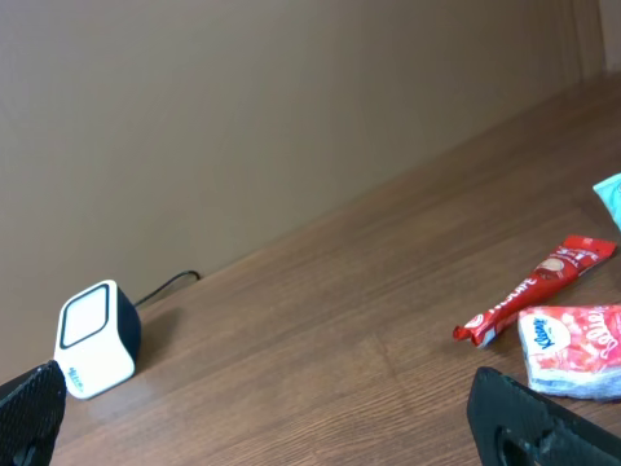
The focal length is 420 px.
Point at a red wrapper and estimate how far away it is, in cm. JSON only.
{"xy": [582, 253], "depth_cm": 33.1}
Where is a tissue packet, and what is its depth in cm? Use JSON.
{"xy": [597, 347], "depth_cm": 23.9}
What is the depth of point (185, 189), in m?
0.602
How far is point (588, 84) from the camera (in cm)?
59.6
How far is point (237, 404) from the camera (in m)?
0.379
